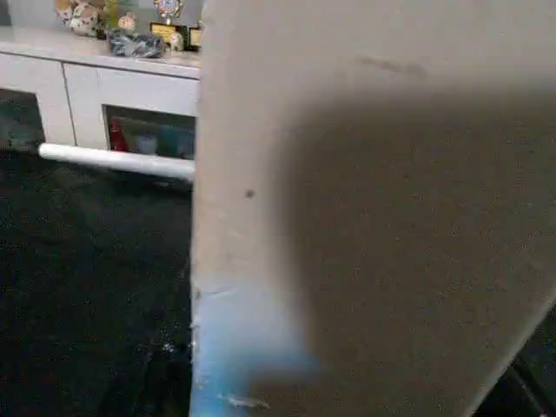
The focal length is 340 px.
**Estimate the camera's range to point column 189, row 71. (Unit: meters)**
Maybe 0.64m.

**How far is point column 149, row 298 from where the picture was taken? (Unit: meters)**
Approximately 0.35m.

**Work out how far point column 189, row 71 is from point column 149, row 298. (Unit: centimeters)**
~46cm

